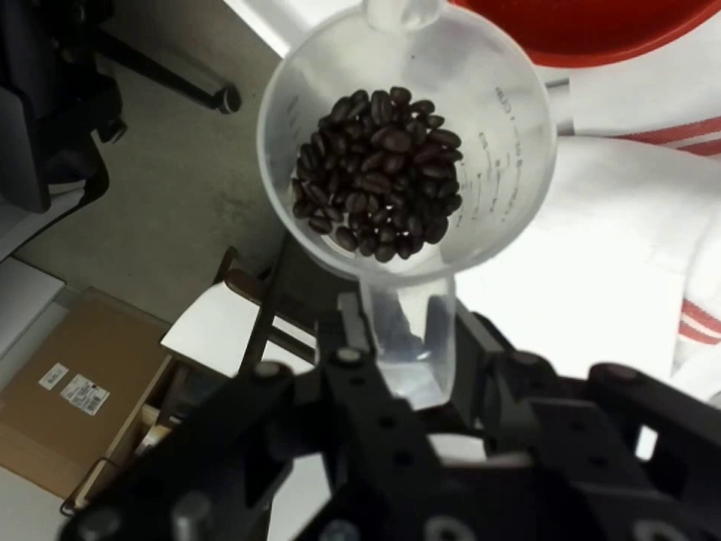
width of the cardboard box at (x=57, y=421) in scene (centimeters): 84.1
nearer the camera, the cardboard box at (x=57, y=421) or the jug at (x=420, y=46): jug
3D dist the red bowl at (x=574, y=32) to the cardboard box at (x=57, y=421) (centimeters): 238.0
